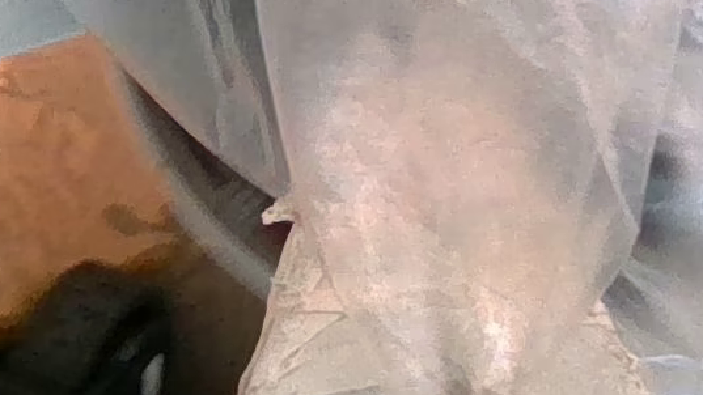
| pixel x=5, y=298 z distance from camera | 685 mm |
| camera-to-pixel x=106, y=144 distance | 609 mm |
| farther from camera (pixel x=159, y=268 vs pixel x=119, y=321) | pixel x=159, y=268 |
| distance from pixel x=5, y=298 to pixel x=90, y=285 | 162 mm |
